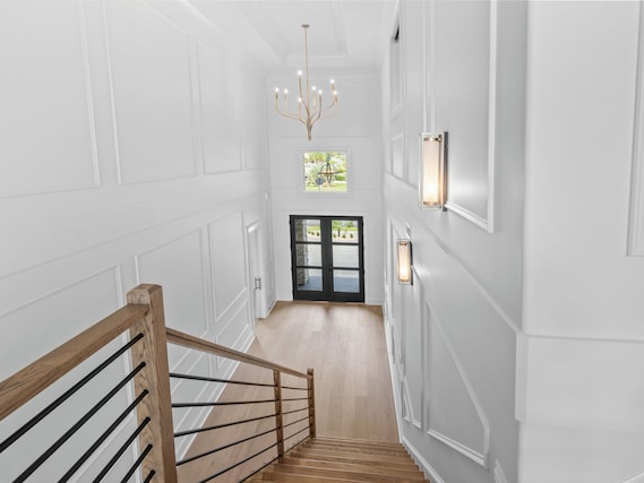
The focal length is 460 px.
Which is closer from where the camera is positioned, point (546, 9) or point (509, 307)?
point (546, 9)

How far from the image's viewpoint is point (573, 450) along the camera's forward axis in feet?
4.12

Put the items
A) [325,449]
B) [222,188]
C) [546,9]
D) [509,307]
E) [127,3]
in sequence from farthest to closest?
1. [222,188]
2. [325,449]
3. [127,3]
4. [509,307]
5. [546,9]

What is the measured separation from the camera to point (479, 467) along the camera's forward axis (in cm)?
190

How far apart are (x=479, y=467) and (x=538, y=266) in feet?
3.65

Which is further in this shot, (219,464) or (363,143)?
(363,143)

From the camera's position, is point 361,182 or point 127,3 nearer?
point 127,3

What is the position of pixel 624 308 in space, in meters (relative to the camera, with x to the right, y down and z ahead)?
(0.76, 0.17, 1.18)

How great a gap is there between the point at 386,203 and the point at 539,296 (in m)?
6.25

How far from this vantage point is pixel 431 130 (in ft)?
8.38

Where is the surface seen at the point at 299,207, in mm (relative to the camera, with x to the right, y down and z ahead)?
(-467, -699, 9557)

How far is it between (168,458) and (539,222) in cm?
150

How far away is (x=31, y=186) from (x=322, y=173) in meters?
7.00

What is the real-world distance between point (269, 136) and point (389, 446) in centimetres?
641

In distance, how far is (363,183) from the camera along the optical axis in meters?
9.30

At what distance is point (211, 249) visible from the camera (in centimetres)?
587

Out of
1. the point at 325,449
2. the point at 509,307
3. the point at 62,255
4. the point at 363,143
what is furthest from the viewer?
the point at 363,143

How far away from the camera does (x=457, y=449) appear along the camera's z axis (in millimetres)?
2273

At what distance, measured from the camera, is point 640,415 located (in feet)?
3.92

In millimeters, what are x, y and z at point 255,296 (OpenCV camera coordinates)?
(-1261, 1046, 8742)

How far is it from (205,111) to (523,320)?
5229mm

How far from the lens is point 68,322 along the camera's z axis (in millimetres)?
3116

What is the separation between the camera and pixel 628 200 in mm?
1136
